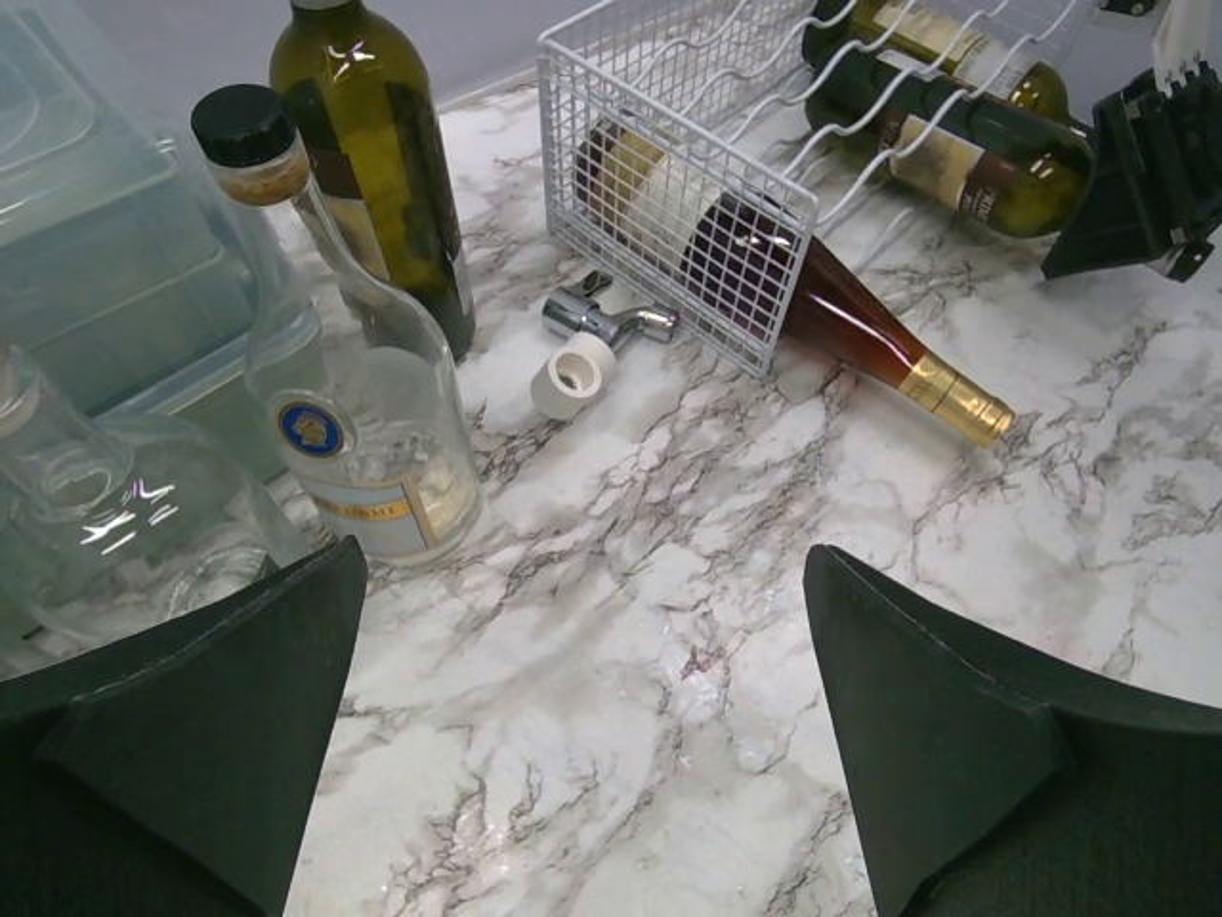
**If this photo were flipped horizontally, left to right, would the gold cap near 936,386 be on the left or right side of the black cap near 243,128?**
Left

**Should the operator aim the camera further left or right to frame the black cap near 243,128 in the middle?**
Left

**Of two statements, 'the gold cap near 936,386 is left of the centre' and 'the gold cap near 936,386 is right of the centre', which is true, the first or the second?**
The second

